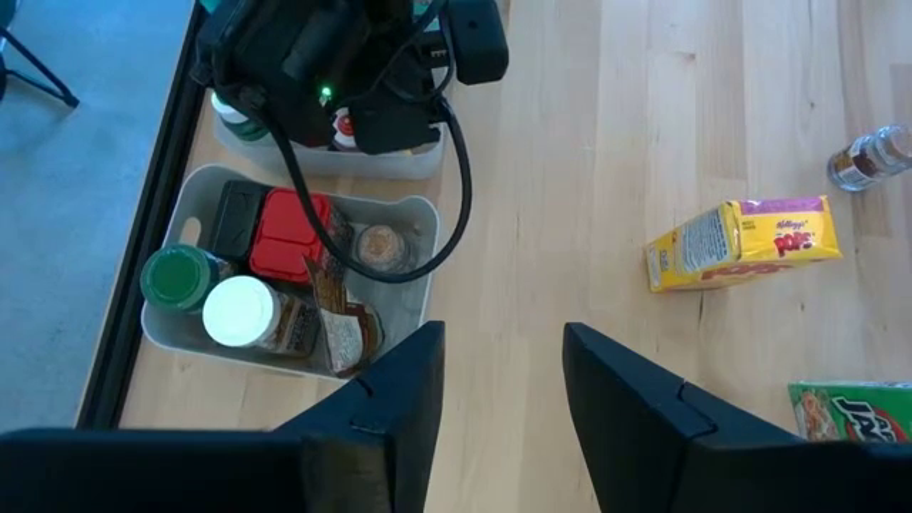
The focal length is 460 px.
Are my finger tips less than 0.2 metres off from the small jar at pixel column 875, row 158? -> no
Should the hand be moved left or right to match up with the red box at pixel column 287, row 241? -> left
Would the gripper still be short of the red box after advancing 0.09 metres in the direction it points? -> yes
